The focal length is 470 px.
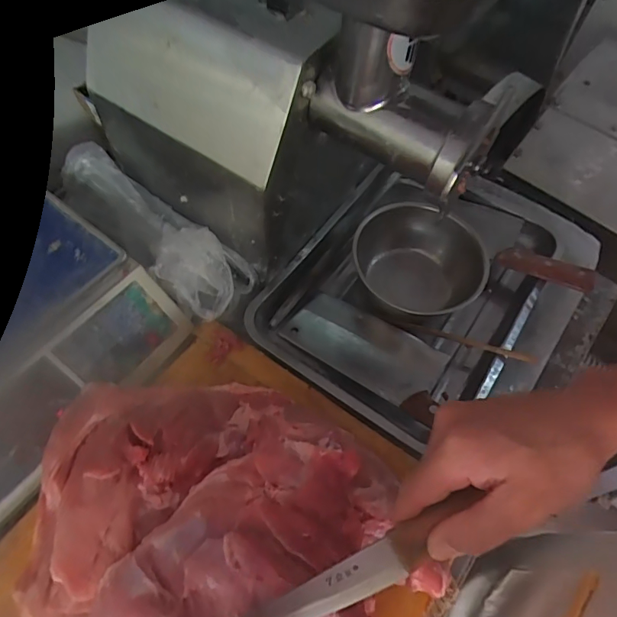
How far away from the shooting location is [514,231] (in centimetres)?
69.7

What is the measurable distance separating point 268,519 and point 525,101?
99.5 centimetres

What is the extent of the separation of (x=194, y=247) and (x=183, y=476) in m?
0.251

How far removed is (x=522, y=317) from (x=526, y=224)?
0.556 feet

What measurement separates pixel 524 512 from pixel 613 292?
534 mm

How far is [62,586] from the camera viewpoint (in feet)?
1.251

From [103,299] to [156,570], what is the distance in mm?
281

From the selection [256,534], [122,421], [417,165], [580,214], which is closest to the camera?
[256,534]

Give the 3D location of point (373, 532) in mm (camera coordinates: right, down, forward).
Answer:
(52, 179, 371)

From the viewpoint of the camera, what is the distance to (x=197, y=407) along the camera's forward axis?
1.504 ft

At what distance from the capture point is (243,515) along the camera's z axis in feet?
1.201

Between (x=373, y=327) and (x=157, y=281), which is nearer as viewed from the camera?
(x=157, y=281)

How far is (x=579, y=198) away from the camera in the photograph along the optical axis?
0.736m

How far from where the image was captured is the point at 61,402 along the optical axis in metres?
0.488

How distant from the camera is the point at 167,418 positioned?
0.449m

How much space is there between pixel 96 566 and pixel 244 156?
37.2cm

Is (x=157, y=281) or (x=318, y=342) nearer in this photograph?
(x=157, y=281)

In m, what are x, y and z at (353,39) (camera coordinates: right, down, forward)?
(0.033, -0.200, 0.346)

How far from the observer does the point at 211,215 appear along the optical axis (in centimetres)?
55.0

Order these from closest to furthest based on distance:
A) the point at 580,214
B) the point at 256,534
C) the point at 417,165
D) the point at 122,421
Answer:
the point at 256,534 → the point at 417,165 → the point at 122,421 → the point at 580,214

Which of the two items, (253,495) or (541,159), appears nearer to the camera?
(253,495)

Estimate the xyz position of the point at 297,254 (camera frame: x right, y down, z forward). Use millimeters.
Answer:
(-15, -72, 619)

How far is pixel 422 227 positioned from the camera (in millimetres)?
649
